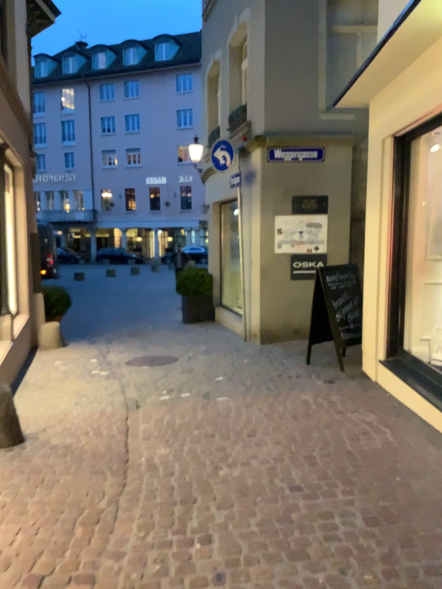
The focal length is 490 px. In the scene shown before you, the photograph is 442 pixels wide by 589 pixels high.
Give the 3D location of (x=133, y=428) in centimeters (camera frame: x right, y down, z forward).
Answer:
(-72, 116, 409)

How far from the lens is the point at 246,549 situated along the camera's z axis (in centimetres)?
231

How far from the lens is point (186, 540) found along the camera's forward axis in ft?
7.91

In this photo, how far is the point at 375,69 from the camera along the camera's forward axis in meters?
4.29

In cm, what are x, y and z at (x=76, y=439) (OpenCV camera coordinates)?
(-112, 117, 382)

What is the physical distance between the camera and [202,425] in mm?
4121

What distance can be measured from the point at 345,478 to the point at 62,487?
67.8 inches

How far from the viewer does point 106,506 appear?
278 cm

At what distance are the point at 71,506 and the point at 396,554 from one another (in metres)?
1.72

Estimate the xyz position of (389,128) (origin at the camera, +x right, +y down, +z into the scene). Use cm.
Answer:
(155, -147, 454)

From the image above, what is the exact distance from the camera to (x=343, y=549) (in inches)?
89.6

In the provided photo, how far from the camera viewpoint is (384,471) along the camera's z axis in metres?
3.09

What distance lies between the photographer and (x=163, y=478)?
10.3 feet

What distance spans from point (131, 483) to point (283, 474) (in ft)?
3.13

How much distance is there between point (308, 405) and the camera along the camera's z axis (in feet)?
15.0
